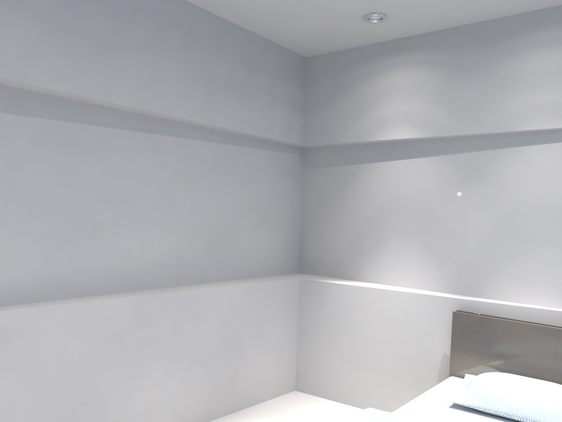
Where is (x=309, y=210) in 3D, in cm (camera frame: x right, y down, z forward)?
(25, 0, 422)

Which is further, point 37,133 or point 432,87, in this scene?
point 432,87

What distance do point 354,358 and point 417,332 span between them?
1.77ft

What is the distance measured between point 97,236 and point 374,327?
2016 millimetres

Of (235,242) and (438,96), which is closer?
(438,96)

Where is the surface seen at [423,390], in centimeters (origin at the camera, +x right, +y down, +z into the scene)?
(98, 124, 334)

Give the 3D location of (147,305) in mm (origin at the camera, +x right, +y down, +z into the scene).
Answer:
(-796, 566, 2910)

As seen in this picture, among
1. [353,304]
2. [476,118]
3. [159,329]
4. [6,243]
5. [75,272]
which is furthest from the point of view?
[353,304]

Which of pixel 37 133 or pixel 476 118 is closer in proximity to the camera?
pixel 37 133

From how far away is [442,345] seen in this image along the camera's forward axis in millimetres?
3280

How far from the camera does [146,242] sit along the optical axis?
10.1ft

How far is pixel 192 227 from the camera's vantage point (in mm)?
3352

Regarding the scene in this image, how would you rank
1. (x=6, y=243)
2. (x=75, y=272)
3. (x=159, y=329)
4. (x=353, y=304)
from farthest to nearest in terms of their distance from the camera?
1. (x=353, y=304)
2. (x=159, y=329)
3. (x=75, y=272)
4. (x=6, y=243)

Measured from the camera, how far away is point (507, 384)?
255cm

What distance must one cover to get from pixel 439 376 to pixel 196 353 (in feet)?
5.38

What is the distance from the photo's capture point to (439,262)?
11.4ft

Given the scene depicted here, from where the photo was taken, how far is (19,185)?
2.48 metres

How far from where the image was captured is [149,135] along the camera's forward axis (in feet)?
10.1

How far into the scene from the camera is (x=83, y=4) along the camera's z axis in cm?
257

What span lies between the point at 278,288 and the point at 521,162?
75.0 inches

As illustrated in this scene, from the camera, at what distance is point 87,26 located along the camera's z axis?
2.59 metres

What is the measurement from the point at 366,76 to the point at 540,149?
137 cm

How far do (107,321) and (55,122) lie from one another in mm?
1127
